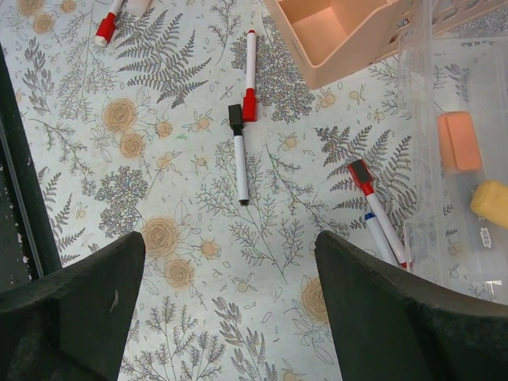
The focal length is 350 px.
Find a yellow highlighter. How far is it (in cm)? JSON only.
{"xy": [501, 204], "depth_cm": 20.9}
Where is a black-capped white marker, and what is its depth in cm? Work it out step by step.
Location: (233, 108)
Endpoints: (234, 105), (242, 205)
Span in the image = √((242 − 234)² + (205 − 105)²) = 100 px
True span ≈ 10.3 cm
Distance from the camera = focal length × true span ÷ span in the image = 350 × 10.3 ÷ 100 = 36.1 cm
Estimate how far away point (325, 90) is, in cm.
35.6
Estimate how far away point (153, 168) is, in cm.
36.8
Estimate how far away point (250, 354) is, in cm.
31.4
